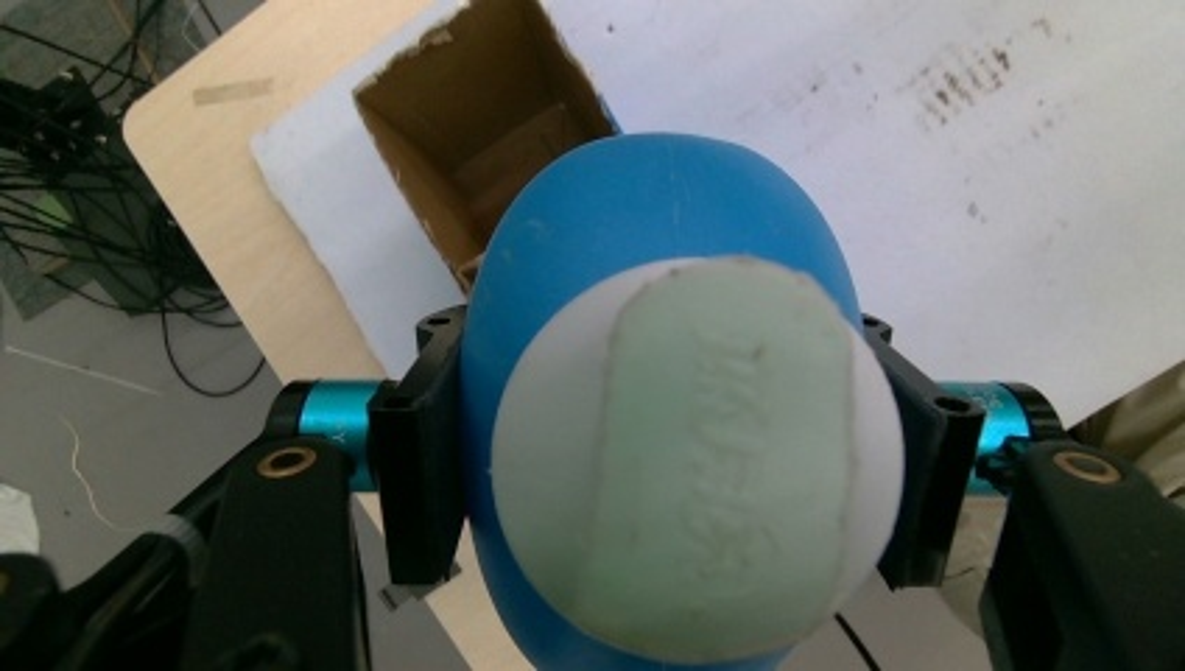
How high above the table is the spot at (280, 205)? 0.0 centimetres
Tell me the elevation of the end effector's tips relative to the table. 32.2 centimetres
